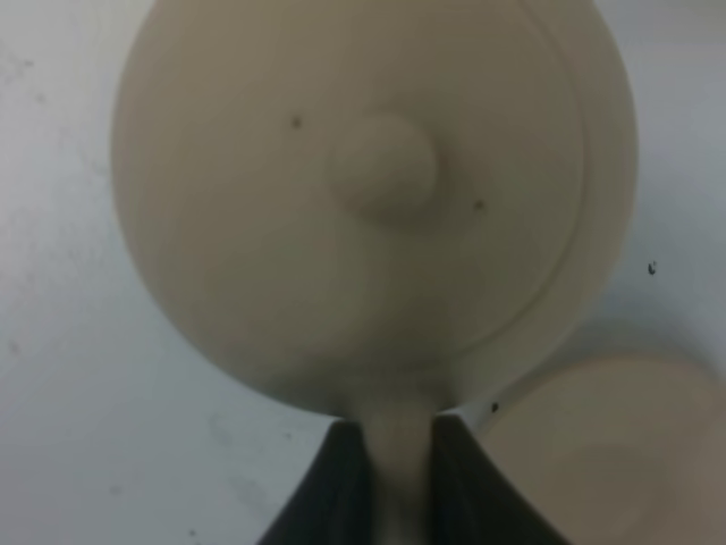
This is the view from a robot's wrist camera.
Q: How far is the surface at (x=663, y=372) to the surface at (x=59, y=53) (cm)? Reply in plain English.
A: The real-world distance between the surface at (x=663, y=372) and the surface at (x=59, y=53) is approximately 20.4 cm.
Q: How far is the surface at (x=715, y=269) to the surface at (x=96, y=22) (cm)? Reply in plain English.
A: The real-world distance between the surface at (x=715, y=269) and the surface at (x=96, y=22) is approximately 20.5 cm.
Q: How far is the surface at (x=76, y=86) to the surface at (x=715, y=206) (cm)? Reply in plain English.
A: The real-world distance between the surface at (x=76, y=86) and the surface at (x=715, y=206) is approximately 19.8 cm.
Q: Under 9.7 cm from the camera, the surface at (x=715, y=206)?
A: no
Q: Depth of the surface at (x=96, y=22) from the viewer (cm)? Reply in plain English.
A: The distance between the lens and the surface at (x=96, y=22) is 18.3 cm.
